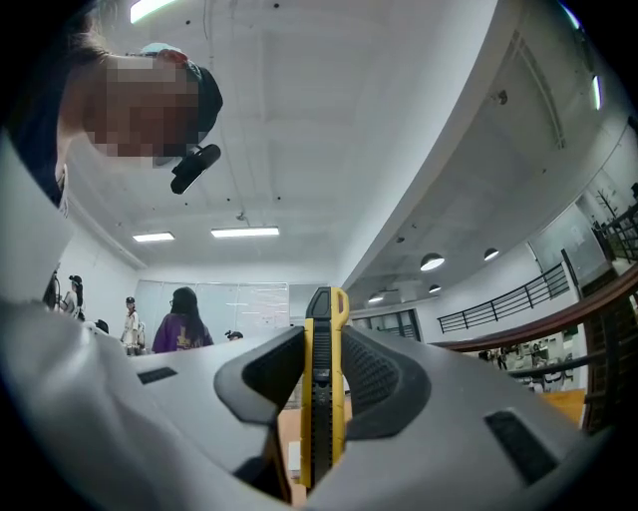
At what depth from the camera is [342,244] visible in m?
3.035

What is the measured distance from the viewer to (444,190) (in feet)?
8.562

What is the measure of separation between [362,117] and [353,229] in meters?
1.707

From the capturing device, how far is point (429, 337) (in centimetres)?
635.5

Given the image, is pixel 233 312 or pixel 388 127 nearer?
pixel 388 127

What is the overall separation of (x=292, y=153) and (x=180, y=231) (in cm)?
340.7

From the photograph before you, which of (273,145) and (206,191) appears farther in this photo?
(206,191)

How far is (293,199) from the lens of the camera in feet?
9.780

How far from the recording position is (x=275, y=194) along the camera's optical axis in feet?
9.291

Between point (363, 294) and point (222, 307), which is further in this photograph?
point (363, 294)

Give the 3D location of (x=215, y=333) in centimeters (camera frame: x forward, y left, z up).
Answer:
(252.5, 216.7, -164.6)

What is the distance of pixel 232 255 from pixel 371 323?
6605 mm

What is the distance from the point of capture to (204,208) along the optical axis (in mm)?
2829

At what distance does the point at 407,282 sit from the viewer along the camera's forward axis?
5.300 m

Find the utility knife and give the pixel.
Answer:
(324, 380)

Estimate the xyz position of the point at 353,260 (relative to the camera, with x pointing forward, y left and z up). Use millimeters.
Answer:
(2389, -521, -113)

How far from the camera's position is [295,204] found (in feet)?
10.160

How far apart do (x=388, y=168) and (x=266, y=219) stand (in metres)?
2.793
